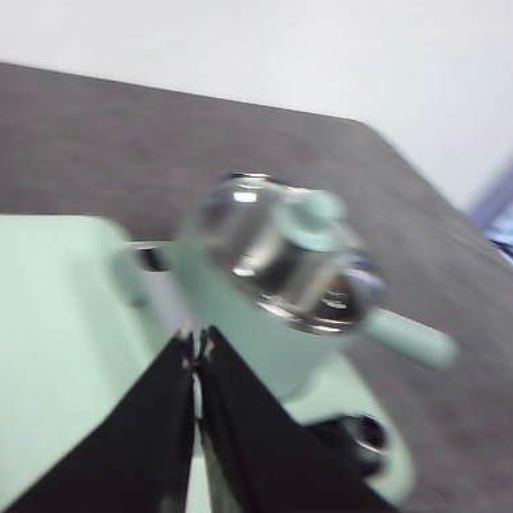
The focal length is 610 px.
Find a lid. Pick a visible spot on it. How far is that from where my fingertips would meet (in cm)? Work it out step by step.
Where the fingertips would meet: at (202, 348), depth ≈ 12.3 cm
Lid: at (282, 240), depth ≈ 43.5 cm
Ahead = object depth − fingertip depth = 43.5 − 12.3 = 31.2 cm
Right of the fingertips ≈ 5.9 cm
Down from the fingertips ≈ -0.2 cm
Straight-line distance = √(ahead² + right² + down²) = √(31.2² + 5.9² + (-0.2)²) = 31.8 cm
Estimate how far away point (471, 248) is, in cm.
95.5
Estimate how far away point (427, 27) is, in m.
1.093
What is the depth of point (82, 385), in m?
0.348
